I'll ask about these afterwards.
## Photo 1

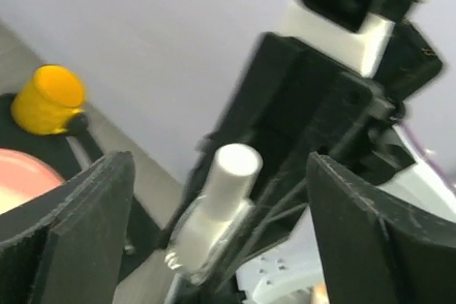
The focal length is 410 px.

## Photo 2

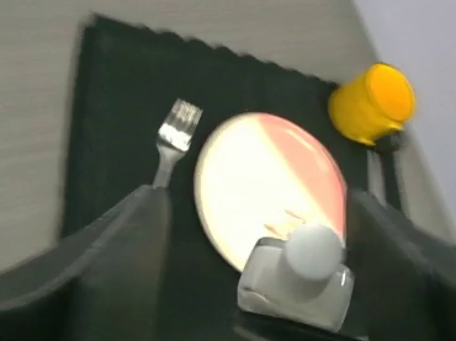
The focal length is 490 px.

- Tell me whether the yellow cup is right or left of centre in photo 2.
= right
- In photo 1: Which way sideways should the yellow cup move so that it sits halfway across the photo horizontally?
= right
